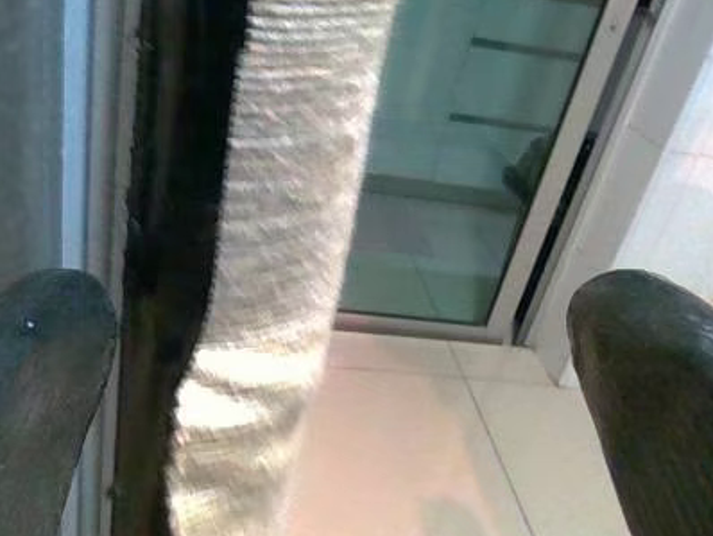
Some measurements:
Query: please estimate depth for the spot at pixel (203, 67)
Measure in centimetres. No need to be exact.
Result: 8 centimetres.
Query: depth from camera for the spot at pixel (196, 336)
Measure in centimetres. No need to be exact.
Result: 11 centimetres.
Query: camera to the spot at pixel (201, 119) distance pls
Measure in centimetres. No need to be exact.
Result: 9 centimetres.
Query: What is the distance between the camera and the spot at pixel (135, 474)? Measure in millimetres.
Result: 118 millimetres.
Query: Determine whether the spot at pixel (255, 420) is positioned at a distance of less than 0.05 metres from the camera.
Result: No.
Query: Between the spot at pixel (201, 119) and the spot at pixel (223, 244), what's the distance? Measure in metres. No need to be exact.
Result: 0.02 metres.
